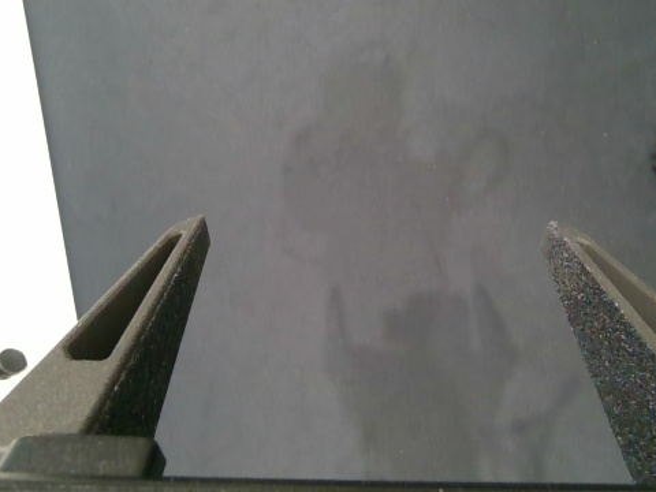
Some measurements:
### How far does the point at <517, 73> lie from the point of view of this shot, in mm? Tell me briefly.
Looks like 313 mm.

### what's the real distance the point at <156, 261> to the point at <517, 73>
[mm] Tell me briefly.
About 301 mm apart.

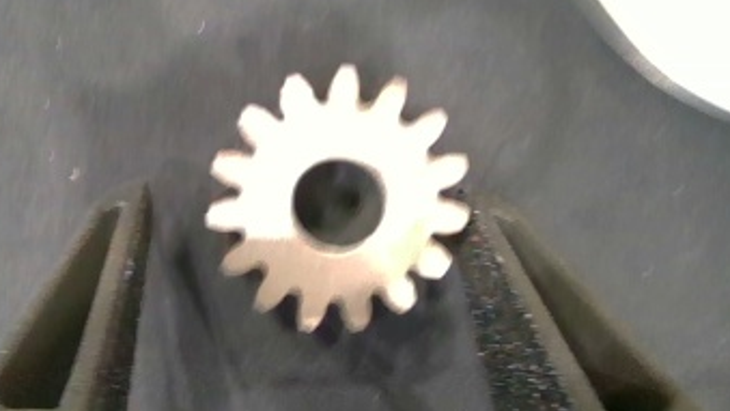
### How far does the point at <102, 261> lie from the point of view of this shot, in mm? Tell me briefly.
Looks like 100 mm.

### what's the real distance the point at <334, 95> to the point at <102, 261>
[mm] Tell me briefly.
About 44 mm apart.

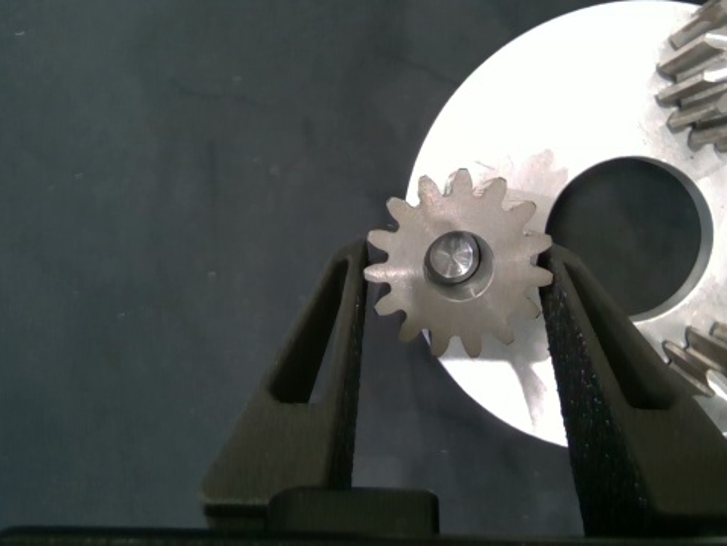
### How far does the point at <629, 493> lie from the point of view of this shot, in mm? Tell me briefly.
Looks like 67 mm.

### what's the real distance the point at <250, 258> to the point at <140, 166>
[mm] Tell me briefly.
About 47 mm apart.

